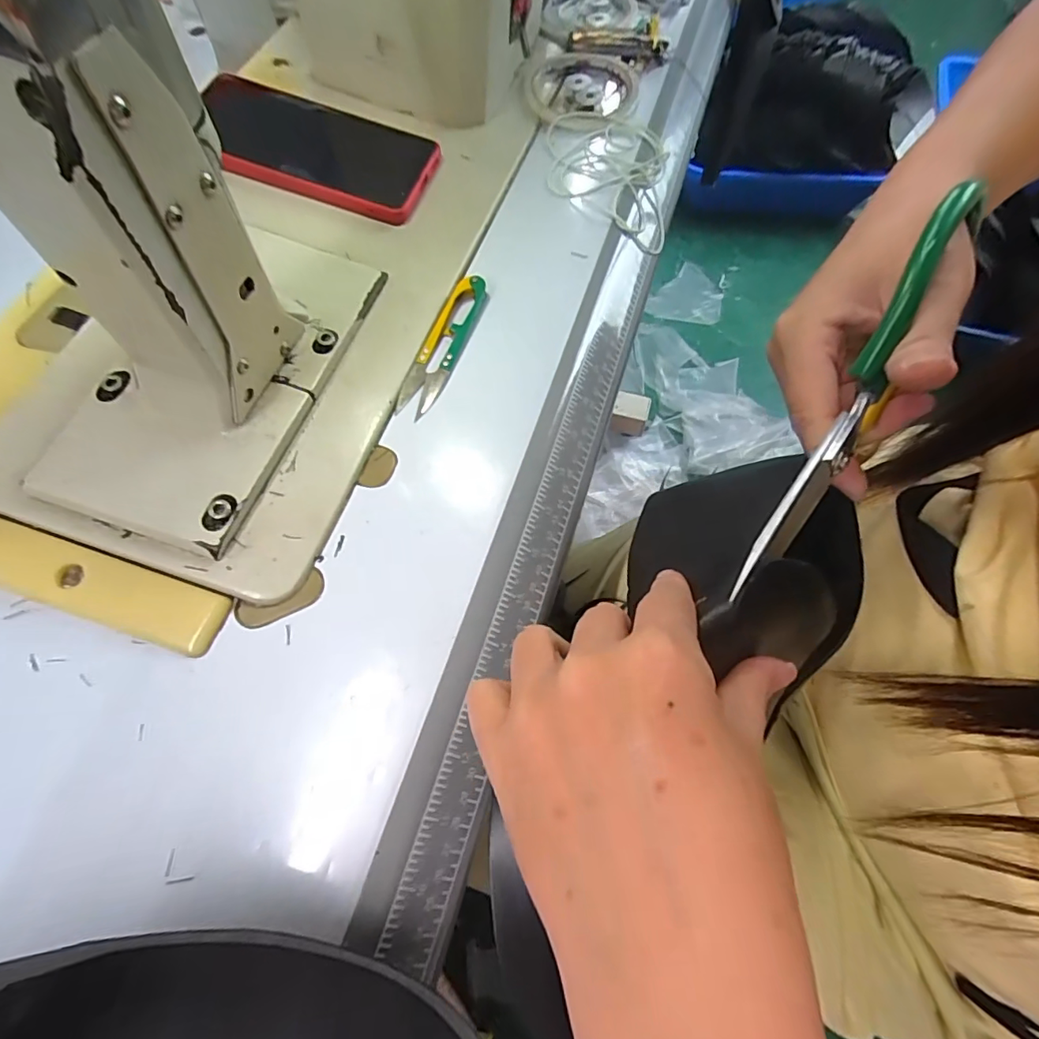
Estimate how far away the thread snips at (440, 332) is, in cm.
30.3
